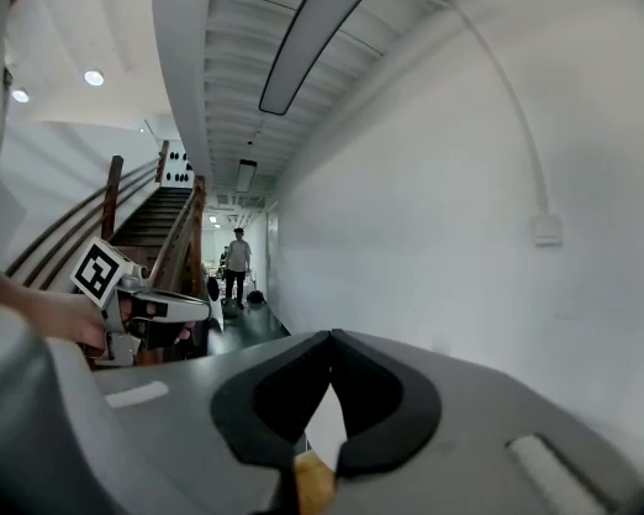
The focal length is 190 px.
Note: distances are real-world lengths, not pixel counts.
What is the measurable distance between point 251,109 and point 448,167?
178.5 cm

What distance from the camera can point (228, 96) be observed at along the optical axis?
3.967 ft

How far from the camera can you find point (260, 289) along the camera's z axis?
4.81 meters

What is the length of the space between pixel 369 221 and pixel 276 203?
8.182 feet

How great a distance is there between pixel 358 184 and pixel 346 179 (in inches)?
6.64

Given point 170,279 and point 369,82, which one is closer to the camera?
point 369,82

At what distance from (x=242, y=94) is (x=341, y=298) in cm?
194.4

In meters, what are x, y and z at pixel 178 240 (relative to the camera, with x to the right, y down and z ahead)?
(-1.443, -0.146, 1.617)

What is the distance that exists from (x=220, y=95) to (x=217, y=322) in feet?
11.10

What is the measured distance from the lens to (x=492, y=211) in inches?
20.39

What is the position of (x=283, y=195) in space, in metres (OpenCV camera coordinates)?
(-0.636, -0.990, 2.877)

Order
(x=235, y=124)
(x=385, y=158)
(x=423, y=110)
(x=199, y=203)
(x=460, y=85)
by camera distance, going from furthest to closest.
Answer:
1. (x=199, y=203)
2. (x=235, y=124)
3. (x=385, y=158)
4. (x=423, y=110)
5. (x=460, y=85)

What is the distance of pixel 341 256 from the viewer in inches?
57.05

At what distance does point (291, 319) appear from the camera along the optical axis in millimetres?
2677

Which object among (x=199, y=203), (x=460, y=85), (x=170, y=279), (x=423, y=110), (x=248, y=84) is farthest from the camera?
(x=199, y=203)

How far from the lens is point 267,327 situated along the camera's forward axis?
121.11 inches

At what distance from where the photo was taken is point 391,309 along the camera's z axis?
1.01 m

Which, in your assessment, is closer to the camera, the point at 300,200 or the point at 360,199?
the point at 360,199

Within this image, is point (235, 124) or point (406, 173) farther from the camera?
point (235, 124)

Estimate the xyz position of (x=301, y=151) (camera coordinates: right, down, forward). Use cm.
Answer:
(-27.1, -134.2, 213.7)

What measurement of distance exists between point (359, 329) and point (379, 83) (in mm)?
1713

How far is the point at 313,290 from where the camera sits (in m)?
1.94

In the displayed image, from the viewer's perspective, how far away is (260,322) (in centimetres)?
325.0
